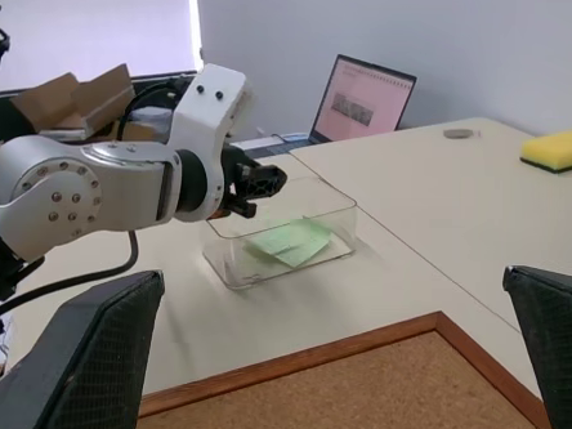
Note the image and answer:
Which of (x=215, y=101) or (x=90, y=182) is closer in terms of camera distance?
(x=90, y=182)

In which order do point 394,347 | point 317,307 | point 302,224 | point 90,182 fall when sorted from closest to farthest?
point 90,182 < point 394,347 < point 317,307 < point 302,224

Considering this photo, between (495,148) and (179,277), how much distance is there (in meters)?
0.533

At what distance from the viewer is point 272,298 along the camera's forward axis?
454 mm

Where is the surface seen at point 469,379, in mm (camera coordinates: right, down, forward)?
(126, 113, 340)

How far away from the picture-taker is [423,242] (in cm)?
53.4

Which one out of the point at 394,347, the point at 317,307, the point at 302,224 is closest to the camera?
the point at 394,347

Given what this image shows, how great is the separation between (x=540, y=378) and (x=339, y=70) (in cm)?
113.0

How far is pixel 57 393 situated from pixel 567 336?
2.99 inches

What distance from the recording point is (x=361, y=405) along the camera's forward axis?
32.3 cm

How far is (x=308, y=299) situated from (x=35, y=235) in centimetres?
23.9

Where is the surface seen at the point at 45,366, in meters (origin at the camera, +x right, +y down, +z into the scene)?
(-0.031, 0.019, 0.063)

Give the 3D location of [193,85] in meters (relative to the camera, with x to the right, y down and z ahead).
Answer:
(-0.070, -0.097, 0.387)

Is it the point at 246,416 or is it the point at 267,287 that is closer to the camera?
the point at 246,416

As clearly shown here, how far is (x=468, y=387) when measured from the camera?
1.096 ft

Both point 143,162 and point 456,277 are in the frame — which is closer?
point 143,162

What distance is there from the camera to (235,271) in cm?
49.5

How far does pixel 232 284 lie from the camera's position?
1.559 ft

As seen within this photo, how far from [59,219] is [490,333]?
32.6 cm

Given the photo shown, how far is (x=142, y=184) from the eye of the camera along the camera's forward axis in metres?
0.330

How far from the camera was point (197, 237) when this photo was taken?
56.3 cm

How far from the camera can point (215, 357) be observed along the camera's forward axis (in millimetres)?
383
